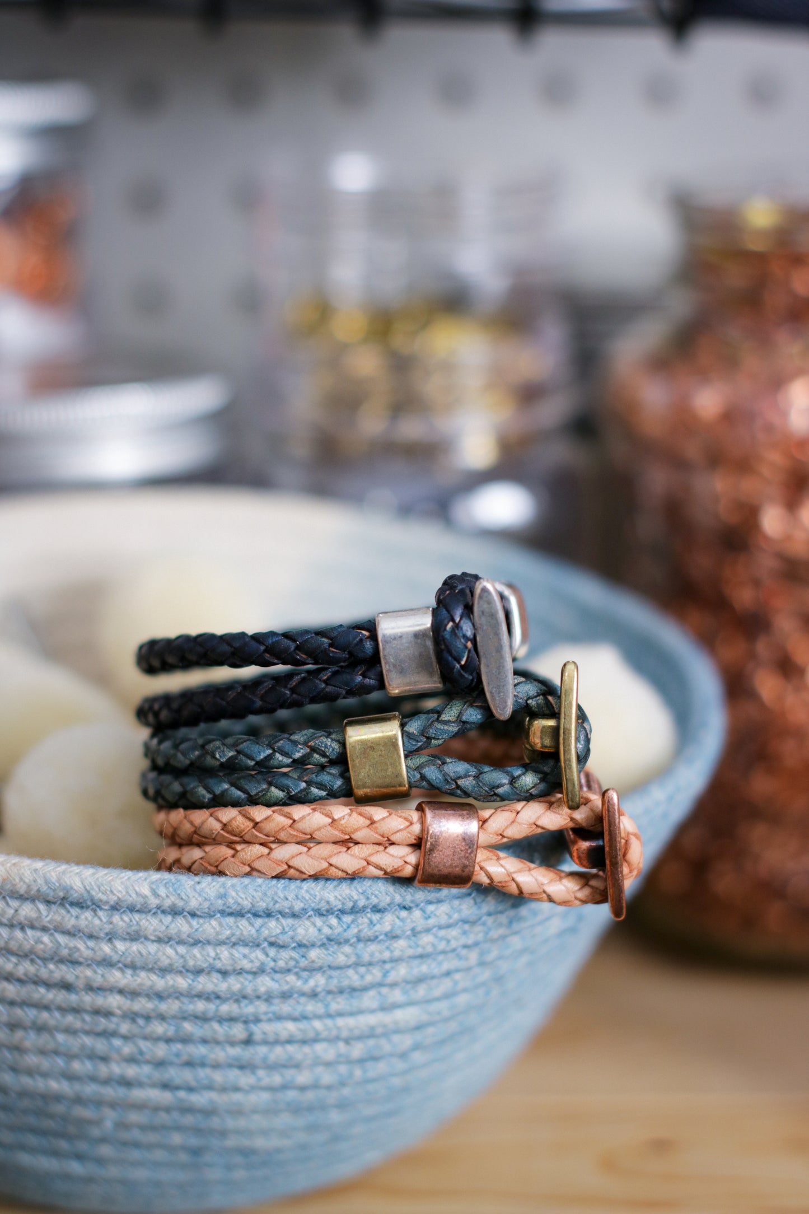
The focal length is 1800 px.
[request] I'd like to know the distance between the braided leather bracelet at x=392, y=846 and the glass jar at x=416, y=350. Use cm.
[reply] 20.3 cm
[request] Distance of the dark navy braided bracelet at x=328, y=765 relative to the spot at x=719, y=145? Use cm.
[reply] 30.6 cm
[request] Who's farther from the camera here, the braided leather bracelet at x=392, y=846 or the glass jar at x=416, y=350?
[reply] the glass jar
